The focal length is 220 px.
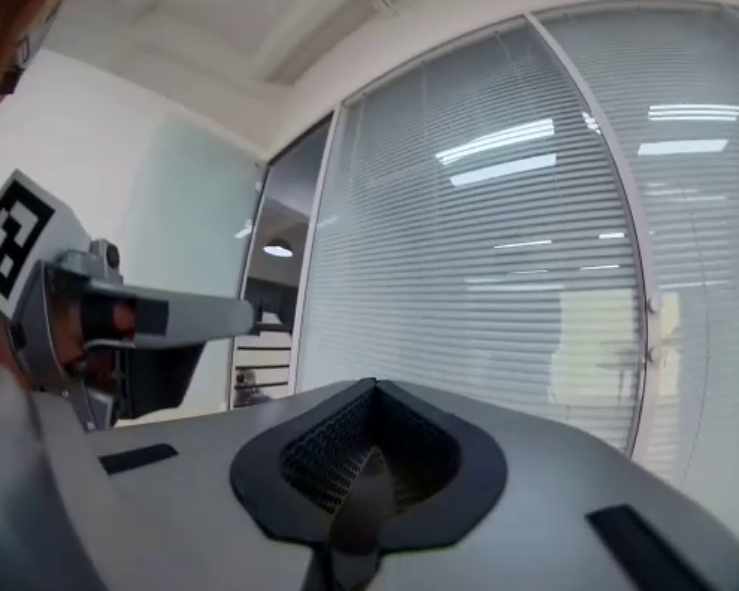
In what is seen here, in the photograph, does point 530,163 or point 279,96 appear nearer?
point 530,163

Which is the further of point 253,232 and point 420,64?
point 253,232

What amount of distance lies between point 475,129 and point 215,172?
176.0 centimetres

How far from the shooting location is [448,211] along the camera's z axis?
0.614 meters

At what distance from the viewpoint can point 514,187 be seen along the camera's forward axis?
0.493 meters

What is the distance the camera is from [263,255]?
1.439 meters

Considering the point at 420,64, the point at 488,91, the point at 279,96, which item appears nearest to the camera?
the point at 488,91

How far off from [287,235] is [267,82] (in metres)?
2.081

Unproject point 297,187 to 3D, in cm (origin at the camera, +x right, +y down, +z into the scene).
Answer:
(-45.8, -67.1, 128.1)

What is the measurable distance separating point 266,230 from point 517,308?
5.079 feet

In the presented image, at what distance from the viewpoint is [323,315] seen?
891mm

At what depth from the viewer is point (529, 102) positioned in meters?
0.450

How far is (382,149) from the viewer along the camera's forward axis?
2.705 feet

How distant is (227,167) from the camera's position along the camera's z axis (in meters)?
1.423

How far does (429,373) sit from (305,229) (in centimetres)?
93.1

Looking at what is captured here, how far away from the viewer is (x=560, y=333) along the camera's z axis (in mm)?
405

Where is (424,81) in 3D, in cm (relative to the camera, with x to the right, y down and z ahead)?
(24.6, -95.1, 72.5)

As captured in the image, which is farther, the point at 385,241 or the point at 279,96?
the point at 279,96

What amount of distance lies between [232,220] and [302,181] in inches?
27.30

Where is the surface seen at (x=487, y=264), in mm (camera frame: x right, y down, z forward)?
(301, -73, 530)

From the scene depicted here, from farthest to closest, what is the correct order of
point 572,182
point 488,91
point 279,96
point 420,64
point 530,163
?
point 279,96 > point 420,64 > point 488,91 > point 530,163 > point 572,182

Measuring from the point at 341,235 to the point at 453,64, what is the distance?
0.915 m

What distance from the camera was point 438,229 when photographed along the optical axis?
24.83 inches
